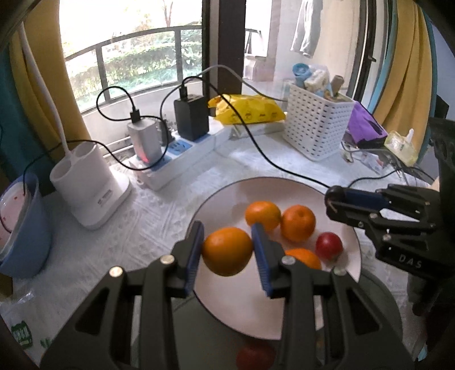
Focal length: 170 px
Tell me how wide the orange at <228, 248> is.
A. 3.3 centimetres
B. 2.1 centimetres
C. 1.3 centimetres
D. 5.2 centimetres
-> A
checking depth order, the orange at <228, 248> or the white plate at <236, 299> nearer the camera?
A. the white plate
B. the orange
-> B
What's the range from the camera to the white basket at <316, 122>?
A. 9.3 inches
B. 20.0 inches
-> A
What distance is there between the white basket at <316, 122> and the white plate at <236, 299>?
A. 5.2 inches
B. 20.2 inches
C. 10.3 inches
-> C
